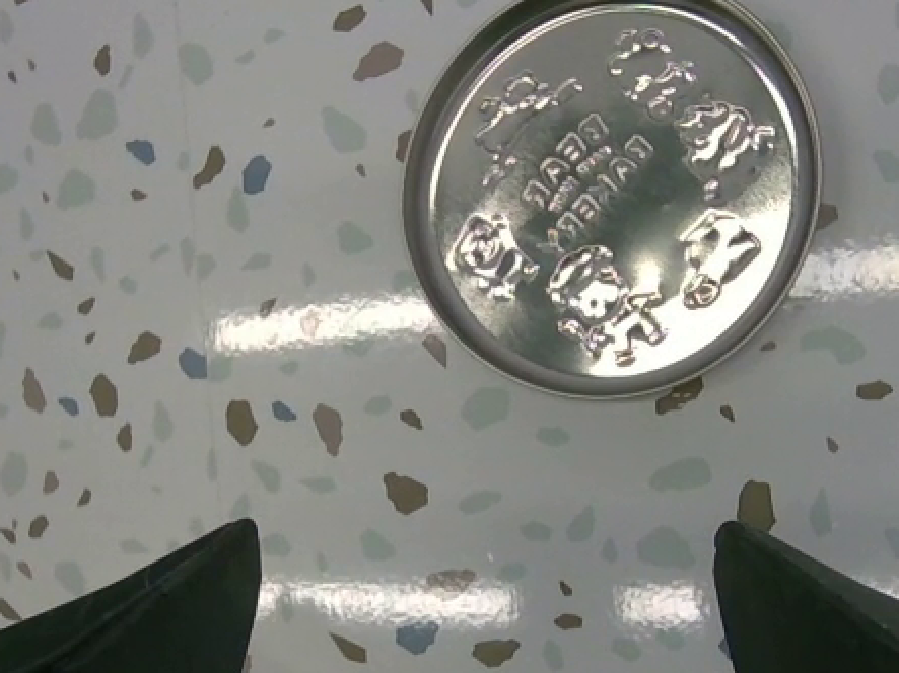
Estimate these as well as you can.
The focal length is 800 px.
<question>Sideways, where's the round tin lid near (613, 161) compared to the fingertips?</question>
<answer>That's 0.042 metres right.</answer>
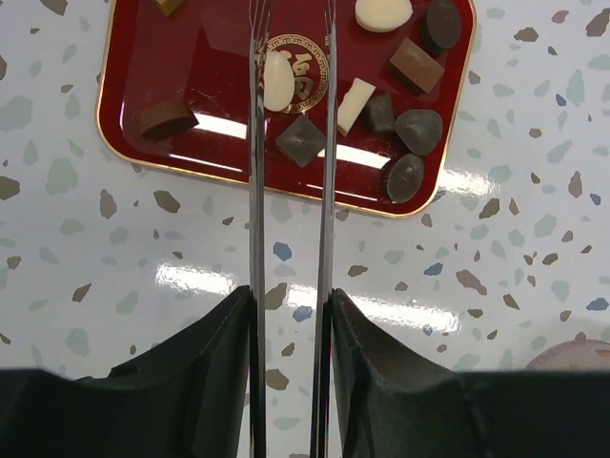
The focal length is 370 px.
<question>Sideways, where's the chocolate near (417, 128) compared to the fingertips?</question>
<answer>That's 0.084 metres right.</answer>
